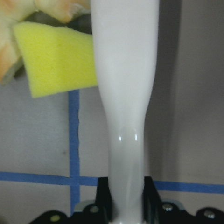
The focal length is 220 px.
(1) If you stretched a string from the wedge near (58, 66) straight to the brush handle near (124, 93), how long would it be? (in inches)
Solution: I get 2.3 inches.
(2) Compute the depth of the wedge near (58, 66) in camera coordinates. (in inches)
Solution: That's 6.3 inches.
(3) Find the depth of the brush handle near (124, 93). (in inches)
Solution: Roughly 5.3 inches.
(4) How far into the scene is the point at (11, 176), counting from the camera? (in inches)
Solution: Its depth is about 8.5 inches.
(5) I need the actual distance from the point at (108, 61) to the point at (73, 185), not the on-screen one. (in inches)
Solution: I get 5.4 inches.
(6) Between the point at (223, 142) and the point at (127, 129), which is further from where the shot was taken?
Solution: That's the point at (223, 142).
